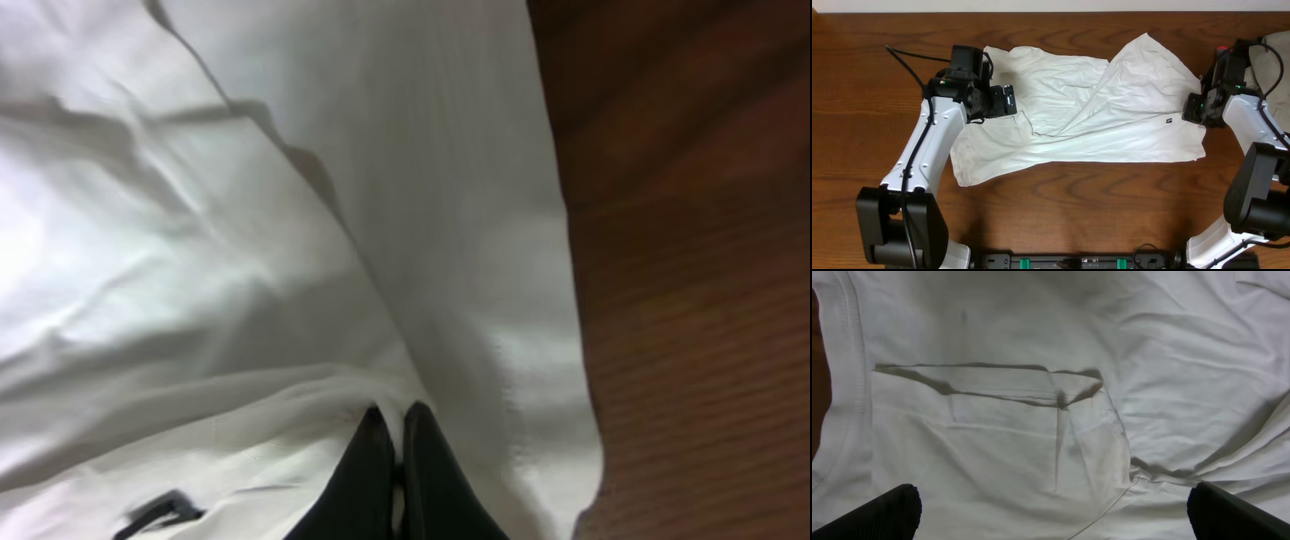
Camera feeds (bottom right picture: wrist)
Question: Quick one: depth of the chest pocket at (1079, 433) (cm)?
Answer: 22

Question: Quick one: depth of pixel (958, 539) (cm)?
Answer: 22

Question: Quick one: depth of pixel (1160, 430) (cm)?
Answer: 23

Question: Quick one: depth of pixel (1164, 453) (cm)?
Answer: 24

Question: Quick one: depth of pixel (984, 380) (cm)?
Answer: 20

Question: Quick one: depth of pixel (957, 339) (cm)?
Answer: 19

